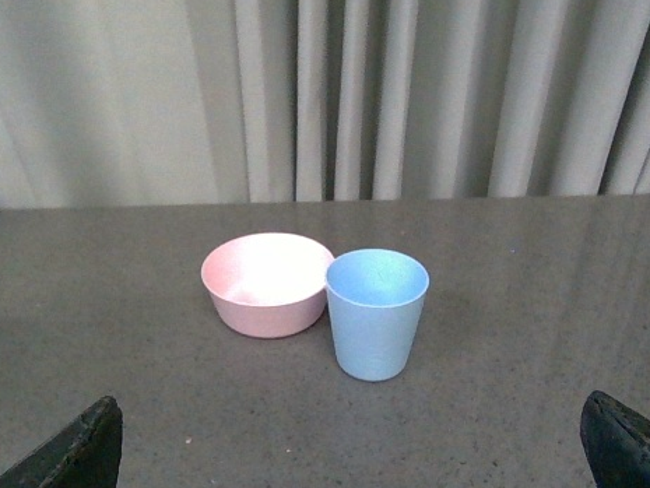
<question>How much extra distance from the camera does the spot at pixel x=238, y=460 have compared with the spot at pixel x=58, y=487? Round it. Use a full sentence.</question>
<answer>The spot at pixel x=238, y=460 is farther from the camera than the spot at pixel x=58, y=487 by 11 inches.</answer>
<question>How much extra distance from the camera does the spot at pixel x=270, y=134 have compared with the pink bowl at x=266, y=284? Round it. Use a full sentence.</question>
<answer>The spot at pixel x=270, y=134 is farther from the camera than the pink bowl at x=266, y=284 by 5 inches.</answer>
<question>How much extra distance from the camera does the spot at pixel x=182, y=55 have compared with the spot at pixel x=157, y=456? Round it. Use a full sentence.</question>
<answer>The spot at pixel x=182, y=55 is farther from the camera than the spot at pixel x=157, y=456 by 10 inches.</answer>
